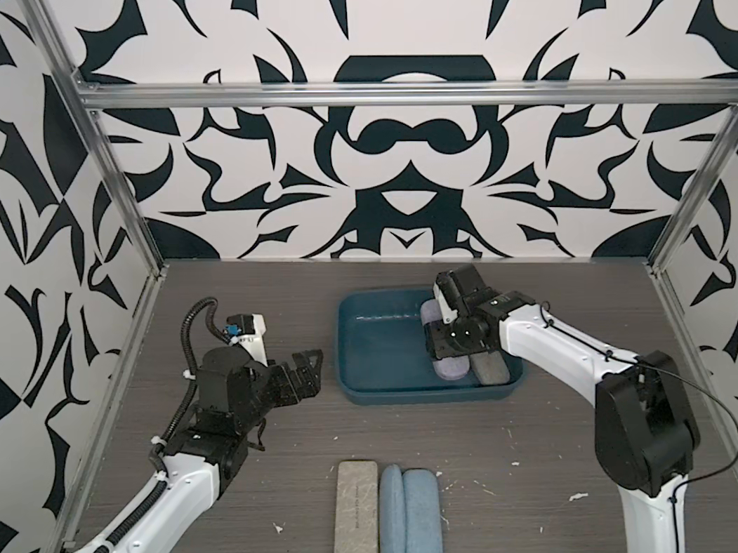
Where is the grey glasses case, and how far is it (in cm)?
(490, 368), 101.4 cm
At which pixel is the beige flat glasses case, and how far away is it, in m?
(356, 512), 0.839 m
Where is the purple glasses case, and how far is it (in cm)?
(449, 368), 95.0 cm
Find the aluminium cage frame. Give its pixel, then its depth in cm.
(510, 88), 97.3 cm
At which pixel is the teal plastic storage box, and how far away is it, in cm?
(383, 356), 104.2 cm
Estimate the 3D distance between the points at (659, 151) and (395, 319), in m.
0.629
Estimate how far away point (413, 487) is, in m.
0.869
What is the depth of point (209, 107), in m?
0.983
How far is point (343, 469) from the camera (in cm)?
88.7
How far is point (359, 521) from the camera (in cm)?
83.3
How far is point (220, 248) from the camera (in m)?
1.246
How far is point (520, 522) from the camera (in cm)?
86.8
